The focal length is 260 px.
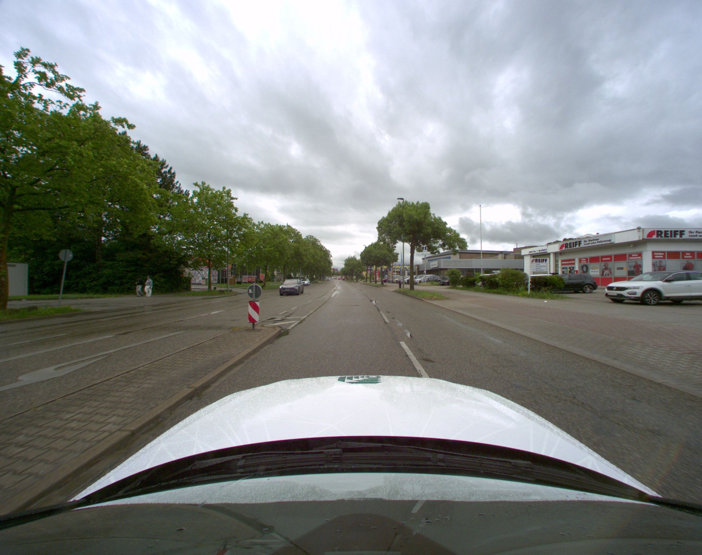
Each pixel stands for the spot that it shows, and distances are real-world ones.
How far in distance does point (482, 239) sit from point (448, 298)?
11.0m

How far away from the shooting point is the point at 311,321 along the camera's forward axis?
9.93 meters

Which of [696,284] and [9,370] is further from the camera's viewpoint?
[696,284]

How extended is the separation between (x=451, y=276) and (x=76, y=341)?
29.6 meters

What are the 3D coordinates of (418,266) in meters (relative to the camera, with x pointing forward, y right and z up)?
(62.88, 14.84, 2.27)

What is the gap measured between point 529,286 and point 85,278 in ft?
131

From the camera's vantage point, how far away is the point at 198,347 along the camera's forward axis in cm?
588

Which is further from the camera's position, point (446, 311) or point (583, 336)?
point (446, 311)

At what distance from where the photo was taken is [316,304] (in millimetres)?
16419

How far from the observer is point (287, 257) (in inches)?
1829

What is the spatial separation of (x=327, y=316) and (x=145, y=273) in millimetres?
24624

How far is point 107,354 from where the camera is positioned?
5.74m

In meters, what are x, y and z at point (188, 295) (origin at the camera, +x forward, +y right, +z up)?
(25.20, -16.02, -1.87)

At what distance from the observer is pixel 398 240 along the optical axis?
2573 cm

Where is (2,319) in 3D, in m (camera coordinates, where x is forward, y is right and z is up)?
(10.46, -14.09, -1.71)

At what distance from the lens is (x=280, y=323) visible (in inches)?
368

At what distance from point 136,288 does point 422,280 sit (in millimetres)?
37440

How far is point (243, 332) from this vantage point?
24.3ft

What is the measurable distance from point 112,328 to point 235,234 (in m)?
21.1

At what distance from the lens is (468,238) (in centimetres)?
2172

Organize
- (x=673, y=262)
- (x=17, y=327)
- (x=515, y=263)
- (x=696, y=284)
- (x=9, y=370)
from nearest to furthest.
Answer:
(x=9, y=370), (x=17, y=327), (x=696, y=284), (x=673, y=262), (x=515, y=263)

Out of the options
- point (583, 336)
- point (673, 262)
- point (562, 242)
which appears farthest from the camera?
point (562, 242)
